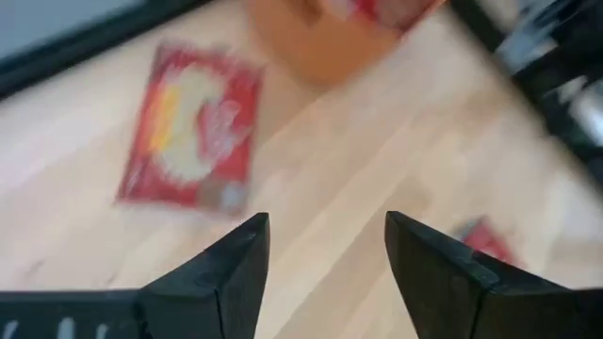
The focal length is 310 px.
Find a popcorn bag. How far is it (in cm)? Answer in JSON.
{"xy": [187, 169], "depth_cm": 27.1}
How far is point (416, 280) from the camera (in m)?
0.08
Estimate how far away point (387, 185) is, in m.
0.36
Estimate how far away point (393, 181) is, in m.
0.36
